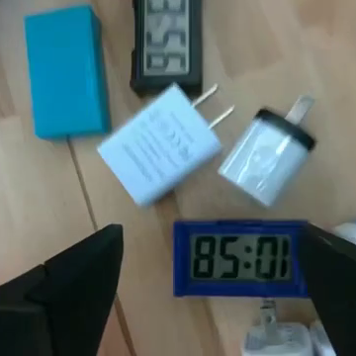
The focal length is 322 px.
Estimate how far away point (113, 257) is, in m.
0.095
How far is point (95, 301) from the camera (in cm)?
8.1
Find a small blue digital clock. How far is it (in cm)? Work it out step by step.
Position in the image: (239, 259)
Edge pixels: (240, 220), (240, 296)
Span in the image = 296 - 220 = 76 px
Real span ≈ 3.3 cm
Depth = focal length × real span / span in the image = 322 × 3.3 / 76 = 14.0 cm
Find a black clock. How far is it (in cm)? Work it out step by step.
Position in the image: (166, 44)
Edge pixels: (135, 48), (202, 48)
Span in the image = 202 - 135 = 67 px
Real span ≈ 3.2 cm
Depth = focal length × real span / span in the image = 322 × 3.2 / 67 = 15.4 cm
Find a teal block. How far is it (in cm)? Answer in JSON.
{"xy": [67, 71], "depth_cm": 15.3}
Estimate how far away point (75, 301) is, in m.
0.070
